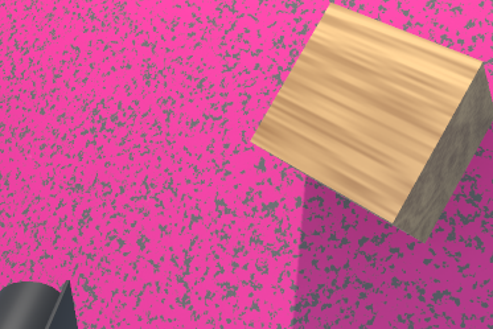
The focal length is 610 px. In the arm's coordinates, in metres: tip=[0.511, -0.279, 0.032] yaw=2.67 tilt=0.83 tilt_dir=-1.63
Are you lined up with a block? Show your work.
Block: at (379, 118)
Going straight down, the gripper lands at: (405, 309)
Gap right in the picture ≈ 0.006 m, after correcting for the viewing angle (in raw pixels, the point is left of the landing spot)
Gap up in the picture ≈ 0.040 m
Picture right, in the arm's axes = (cos(yaw), sin(yaw)) = (cos(2.67), sin(2.67)) = (-0.891, 0.454)
Picture up, in the arm's axes = (-sin(yaw), cos(yaw)) = (-0.454, -0.891)
Move = gap right · picture right + gap up · picture up = 0.006 · (-0.891, 0.454) + 0.040 · (-0.454, -0.891) = (-0.024, -0.033) m
Target = tip + move = (0.511, -0.279) + (-0.024, -0.033) = (0.487, -0.312) m
Length of the move = √((-0.024)² + (-0.033)²) = 0.041 m
Lined up (within 0.02 m)? 0.041 ≥ 0.02, so no
